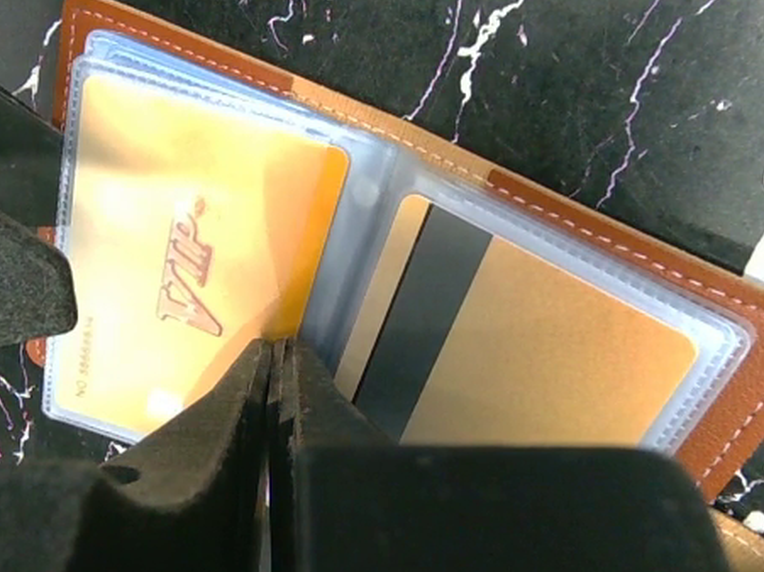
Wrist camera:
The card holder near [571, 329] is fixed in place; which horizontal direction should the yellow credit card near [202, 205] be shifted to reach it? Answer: Right
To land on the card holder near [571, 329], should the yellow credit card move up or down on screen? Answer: Down
